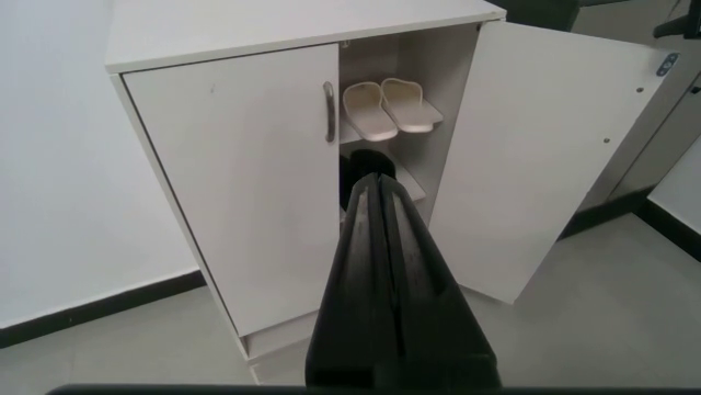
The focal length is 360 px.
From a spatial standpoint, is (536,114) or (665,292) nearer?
(536,114)

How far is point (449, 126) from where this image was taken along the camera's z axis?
2.424 ft

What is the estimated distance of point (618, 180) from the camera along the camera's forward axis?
120.3 centimetres

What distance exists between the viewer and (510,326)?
111.9cm

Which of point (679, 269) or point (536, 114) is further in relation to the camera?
point (679, 269)

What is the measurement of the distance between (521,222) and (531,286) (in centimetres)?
55.7

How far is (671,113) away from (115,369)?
5.588 ft

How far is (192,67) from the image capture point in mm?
414

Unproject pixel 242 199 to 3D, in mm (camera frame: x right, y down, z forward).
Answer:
(-171, -5, 576)

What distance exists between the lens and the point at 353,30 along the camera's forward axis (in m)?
0.468

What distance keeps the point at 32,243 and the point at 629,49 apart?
1.208 m

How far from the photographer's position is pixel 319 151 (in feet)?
1.903

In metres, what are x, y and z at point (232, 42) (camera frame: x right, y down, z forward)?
(-0.137, -0.188, 0.423)

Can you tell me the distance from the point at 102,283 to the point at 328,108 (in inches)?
34.30

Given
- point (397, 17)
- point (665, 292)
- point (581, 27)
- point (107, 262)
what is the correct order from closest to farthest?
point (397, 17)
point (581, 27)
point (107, 262)
point (665, 292)

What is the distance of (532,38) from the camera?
1.784 feet

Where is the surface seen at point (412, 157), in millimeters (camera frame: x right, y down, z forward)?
(161, -114, 925)

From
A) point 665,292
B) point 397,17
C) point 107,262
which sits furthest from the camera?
point 665,292

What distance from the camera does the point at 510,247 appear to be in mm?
827

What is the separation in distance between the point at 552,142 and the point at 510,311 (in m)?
0.709

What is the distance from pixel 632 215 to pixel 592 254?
34.5cm

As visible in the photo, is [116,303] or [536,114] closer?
[536,114]

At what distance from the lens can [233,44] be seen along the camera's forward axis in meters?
0.421
